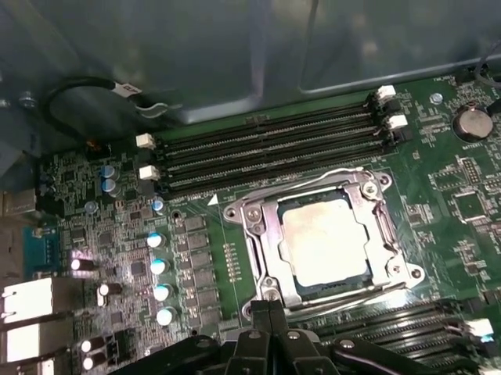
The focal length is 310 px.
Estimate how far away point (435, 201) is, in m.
0.183
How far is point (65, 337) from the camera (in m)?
0.159
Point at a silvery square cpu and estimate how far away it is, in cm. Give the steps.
Pixel: (322, 238)
Opposite edges: (281, 251), (366, 233)
Size in pixels = sqrt((366 - 281)^2 + (251 - 233)^2) = 87 px
True size ≈ 4.9 cm
Distance from the camera = focal length * true size / size in pixels = 310 * 4.9 / 87 = 17.5 cm
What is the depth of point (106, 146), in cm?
19.7
